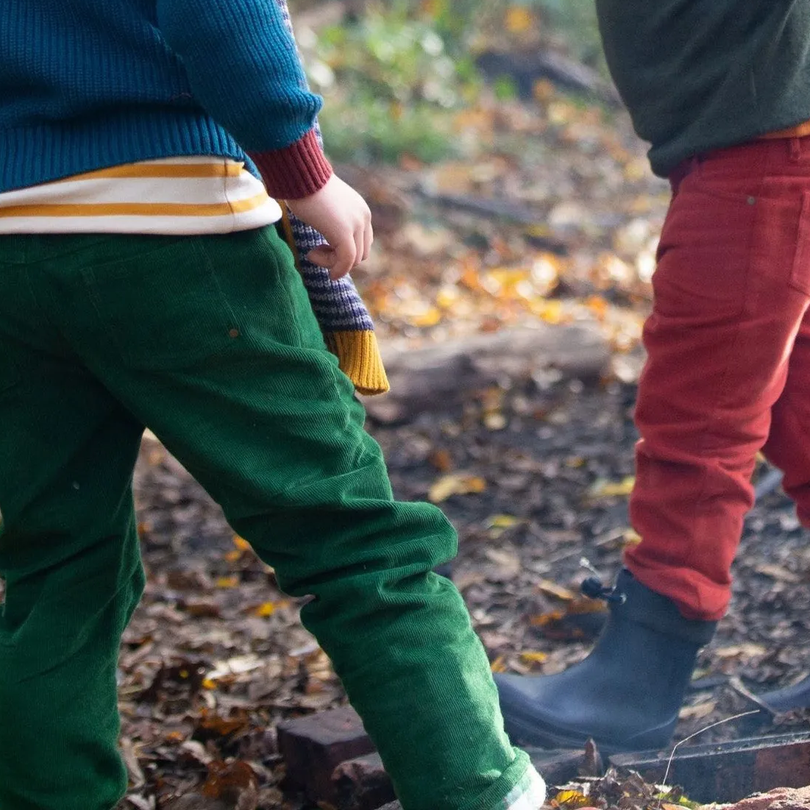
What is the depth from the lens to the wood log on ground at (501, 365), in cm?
425.1
